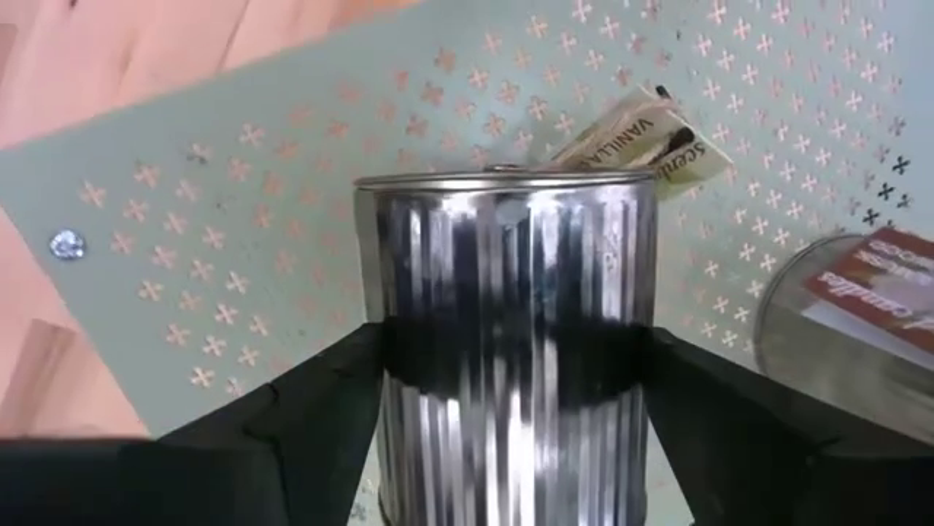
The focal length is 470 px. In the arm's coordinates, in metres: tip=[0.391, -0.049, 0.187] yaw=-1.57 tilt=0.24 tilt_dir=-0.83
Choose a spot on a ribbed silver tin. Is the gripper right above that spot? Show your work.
Ribbed silver tin: pixel (510, 322)
Going straight down, the gripper lands at: (511, 345)
Gap right in the image ≈ -0.006 m
Gap up in the image ≈ 0.012 m
Image right, in the arm's axes = (cos(yaw), sin(yaw)) = (cos(-1.57), sin(-1.57)) = (0.001, -1.000)
Image up, in the arm's axes = (-sin(yaw), cos(yaw)) = (1.000, 0.001)
Move = gap right × image right + gap up × image up = -0.006 × (0.001, -1.000) + 0.012 × (1.000, 0.001) = (0.012, 0.006) m
Target = tip + move = (0.391, -0.049) + (0.012, 0.006) = (0.403, -0.043) m
Distance to move = √(0.012² + 0.006²) = 0.013 m
Lined up (within 0.02 m)? 0.013 < 0.02, so yes
